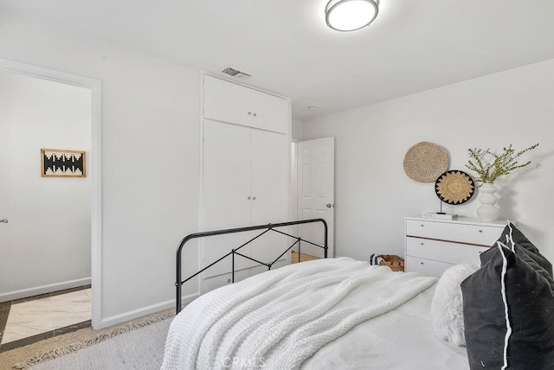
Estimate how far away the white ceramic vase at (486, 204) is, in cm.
266.0
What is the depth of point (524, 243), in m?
1.215
